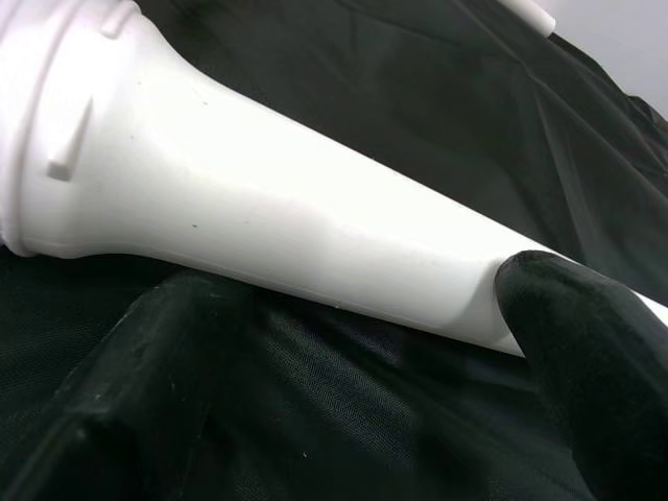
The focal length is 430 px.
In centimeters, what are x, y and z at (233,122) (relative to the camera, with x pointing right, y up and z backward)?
(-1.9, 2.4, -7.9)

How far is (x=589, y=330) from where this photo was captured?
0.07m

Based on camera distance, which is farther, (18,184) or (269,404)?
(269,404)

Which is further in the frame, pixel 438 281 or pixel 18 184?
pixel 438 281

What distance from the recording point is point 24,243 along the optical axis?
0.236ft

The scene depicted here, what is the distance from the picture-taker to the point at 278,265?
3.29 inches

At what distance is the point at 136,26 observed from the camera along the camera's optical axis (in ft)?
0.24

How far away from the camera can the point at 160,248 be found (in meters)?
0.08

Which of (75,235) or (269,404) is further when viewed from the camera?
(269,404)

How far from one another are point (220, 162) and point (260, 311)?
0.04 meters

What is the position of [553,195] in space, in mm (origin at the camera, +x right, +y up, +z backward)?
(107, 26, -206)

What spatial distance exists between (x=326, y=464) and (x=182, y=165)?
2.78 inches

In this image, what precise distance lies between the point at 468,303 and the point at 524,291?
0.68 inches

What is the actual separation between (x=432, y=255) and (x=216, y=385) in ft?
0.17

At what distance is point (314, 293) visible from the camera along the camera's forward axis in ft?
0.30

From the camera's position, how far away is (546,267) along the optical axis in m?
0.08

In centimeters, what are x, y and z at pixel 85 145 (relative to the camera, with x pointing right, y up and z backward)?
(-3.8, 1.6, -6.4)

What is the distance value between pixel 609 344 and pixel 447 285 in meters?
0.04

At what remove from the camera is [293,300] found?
0.10 meters

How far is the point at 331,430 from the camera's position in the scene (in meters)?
0.10

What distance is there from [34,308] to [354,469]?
76mm
